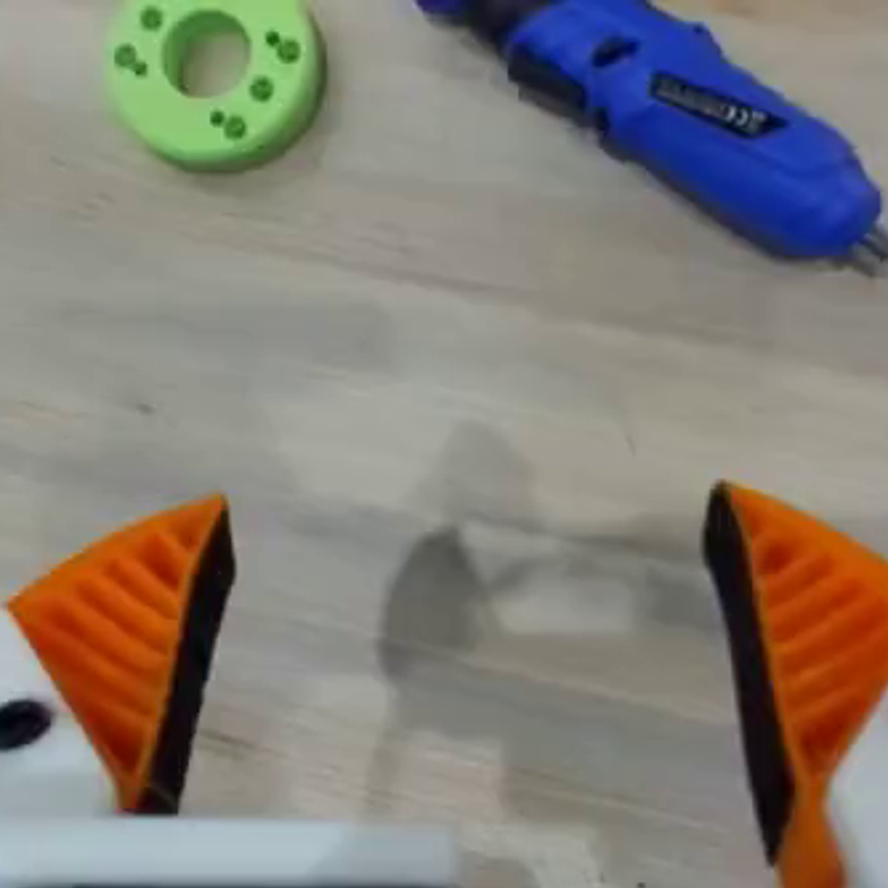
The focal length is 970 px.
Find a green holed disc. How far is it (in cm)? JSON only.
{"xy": [224, 131], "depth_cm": 40.1}
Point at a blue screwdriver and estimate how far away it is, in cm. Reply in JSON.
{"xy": [620, 65], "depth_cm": 36.9}
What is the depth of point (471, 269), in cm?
40.6
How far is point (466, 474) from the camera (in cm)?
40.0
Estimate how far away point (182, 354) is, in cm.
41.4
